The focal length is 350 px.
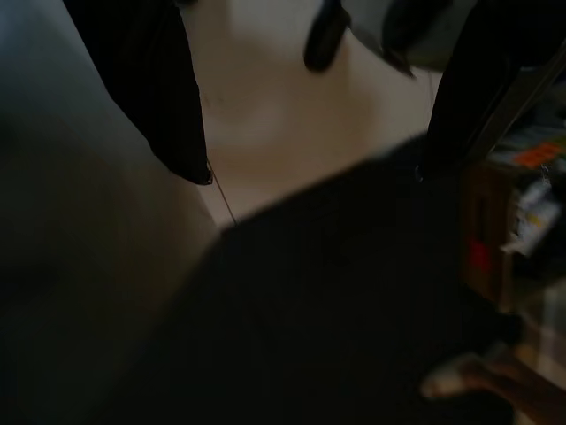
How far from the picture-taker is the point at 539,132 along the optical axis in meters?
0.88

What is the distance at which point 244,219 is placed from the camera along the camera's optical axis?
2.487ft

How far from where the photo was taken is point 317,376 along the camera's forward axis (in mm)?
928

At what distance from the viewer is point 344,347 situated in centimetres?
94.7

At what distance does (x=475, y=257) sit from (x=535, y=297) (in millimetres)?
177

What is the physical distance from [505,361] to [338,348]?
48.4 cm

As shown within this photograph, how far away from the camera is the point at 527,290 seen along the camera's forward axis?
866 millimetres

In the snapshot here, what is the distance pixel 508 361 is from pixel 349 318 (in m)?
0.48

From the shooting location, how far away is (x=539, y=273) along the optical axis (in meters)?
0.86

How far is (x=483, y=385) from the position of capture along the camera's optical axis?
95.9 cm

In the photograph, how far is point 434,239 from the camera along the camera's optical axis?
39.04 inches

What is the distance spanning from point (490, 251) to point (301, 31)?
66.7cm

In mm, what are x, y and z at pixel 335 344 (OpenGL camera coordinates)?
(139, -336, -932)

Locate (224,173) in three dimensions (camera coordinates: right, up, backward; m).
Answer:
(-0.119, 0.089, -0.704)

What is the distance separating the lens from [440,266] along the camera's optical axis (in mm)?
1035

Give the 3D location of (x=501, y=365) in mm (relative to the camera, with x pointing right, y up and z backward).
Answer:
(612, -410, -971)

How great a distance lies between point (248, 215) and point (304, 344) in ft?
1.24
